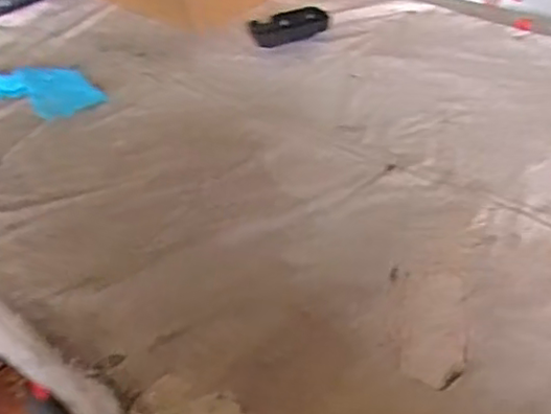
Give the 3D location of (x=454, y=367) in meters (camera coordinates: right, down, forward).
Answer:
(0.126, 0.114, 0.483)

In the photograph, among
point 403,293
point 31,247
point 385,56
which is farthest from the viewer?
point 385,56

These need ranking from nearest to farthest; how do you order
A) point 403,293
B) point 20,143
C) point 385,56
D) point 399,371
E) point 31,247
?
point 399,371 → point 403,293 → point 31,247 → point 20,143 → point 385,56

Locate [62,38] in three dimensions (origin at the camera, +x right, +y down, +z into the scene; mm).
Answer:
(-318, -252, 1046)

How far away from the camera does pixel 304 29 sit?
3.261 feet

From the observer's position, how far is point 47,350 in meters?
0.551

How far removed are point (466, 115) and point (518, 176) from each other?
0.131 metres

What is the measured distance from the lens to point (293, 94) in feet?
2.829

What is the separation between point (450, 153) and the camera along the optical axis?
2.325 ft

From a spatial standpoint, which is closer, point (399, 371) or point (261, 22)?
point (399, 371)

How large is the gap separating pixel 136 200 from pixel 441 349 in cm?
33.9

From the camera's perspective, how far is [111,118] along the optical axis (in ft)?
2.725

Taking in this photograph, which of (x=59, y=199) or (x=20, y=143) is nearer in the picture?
(x=59, y=199)

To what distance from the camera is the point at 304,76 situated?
902mm

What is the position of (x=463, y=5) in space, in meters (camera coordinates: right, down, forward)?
(0.279, -0.298, 1.018)

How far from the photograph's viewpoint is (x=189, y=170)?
736 millimetres

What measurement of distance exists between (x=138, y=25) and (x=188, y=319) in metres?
0.652

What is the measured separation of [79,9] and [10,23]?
0.362ft

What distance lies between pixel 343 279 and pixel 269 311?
2.67 inches

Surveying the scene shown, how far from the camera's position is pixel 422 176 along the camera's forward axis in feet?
2.251

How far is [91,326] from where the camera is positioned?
0.537 m

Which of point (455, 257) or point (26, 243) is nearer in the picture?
point (455, 257)

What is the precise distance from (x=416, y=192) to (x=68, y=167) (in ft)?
1.201
